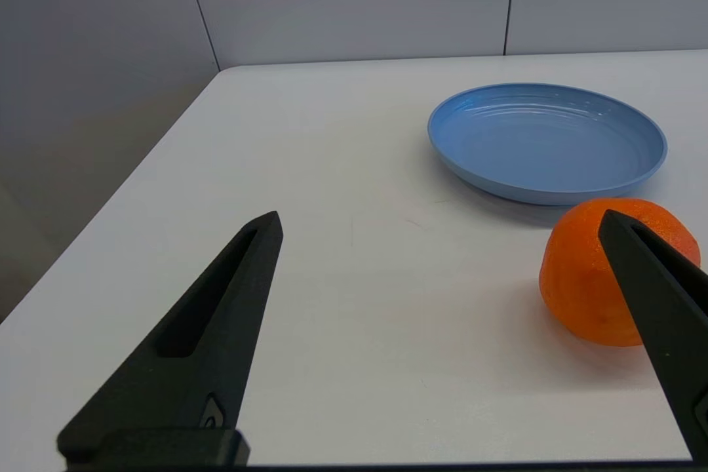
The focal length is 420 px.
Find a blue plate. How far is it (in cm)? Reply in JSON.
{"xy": [648, 168], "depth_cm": 33.2}
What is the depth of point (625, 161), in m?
0.36
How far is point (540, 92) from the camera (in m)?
0.44
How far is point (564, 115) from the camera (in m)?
0.43
